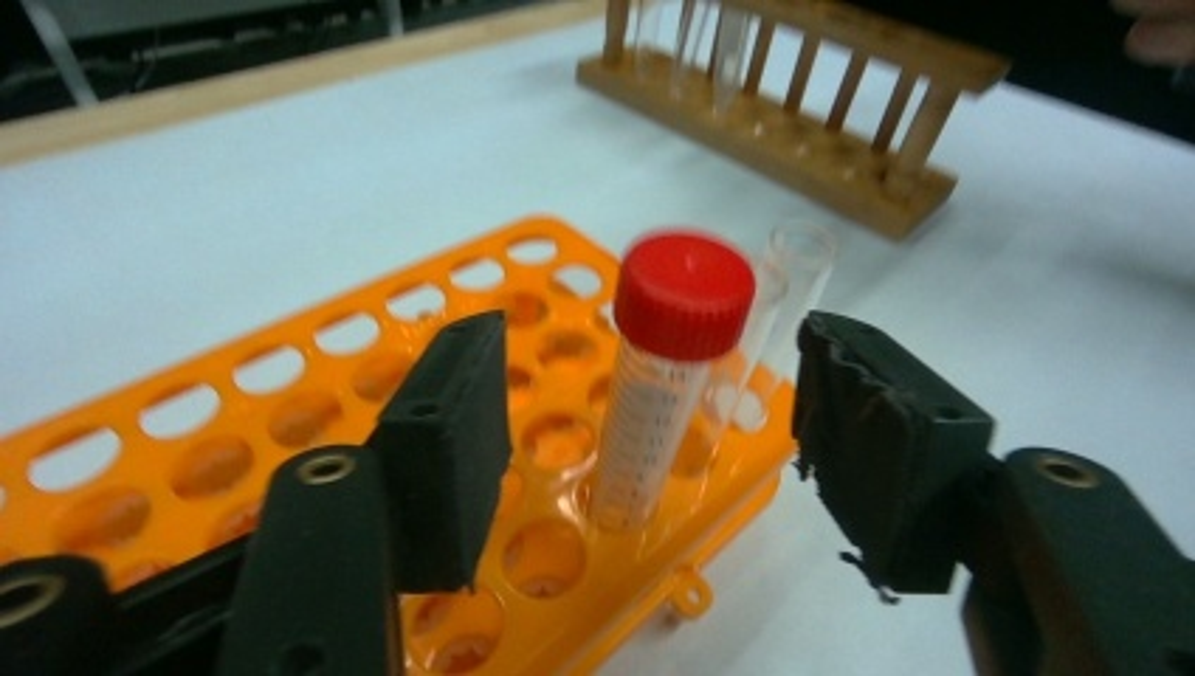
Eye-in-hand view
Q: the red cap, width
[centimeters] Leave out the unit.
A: 1.9
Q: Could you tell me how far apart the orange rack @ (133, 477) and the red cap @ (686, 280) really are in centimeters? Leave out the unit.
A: 13.6
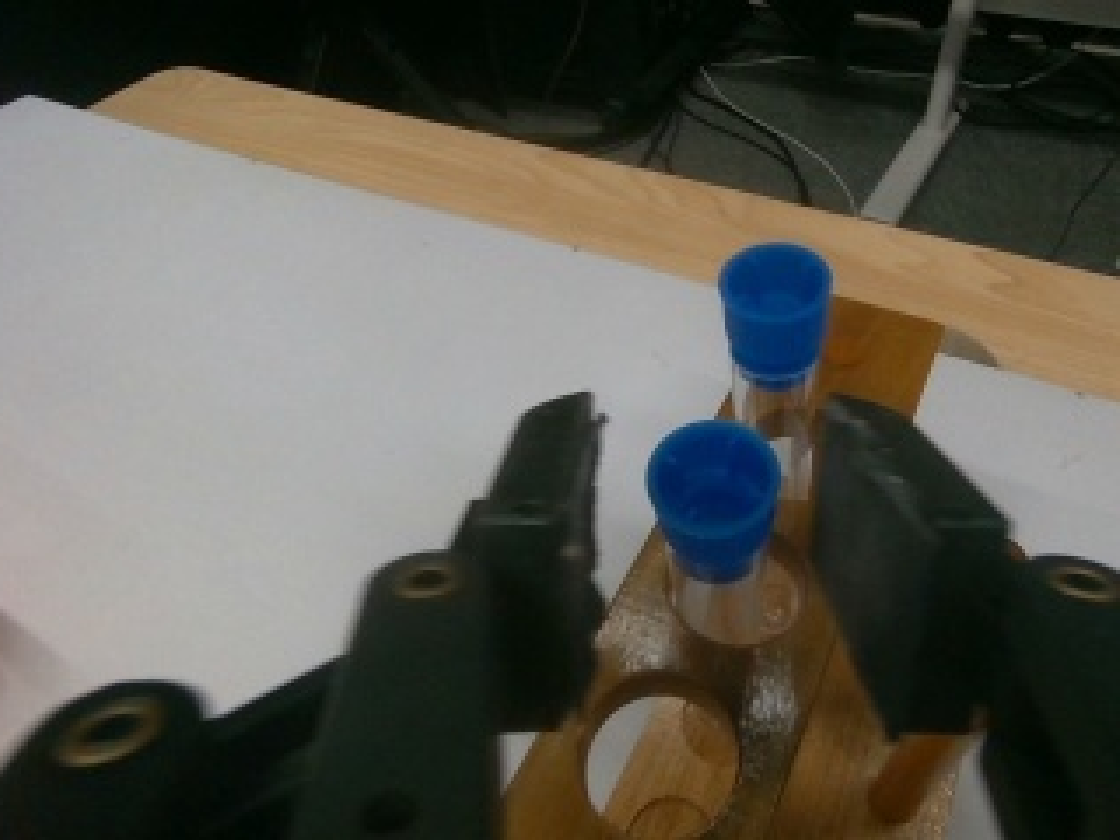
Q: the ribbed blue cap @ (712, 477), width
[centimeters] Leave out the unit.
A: 1.3
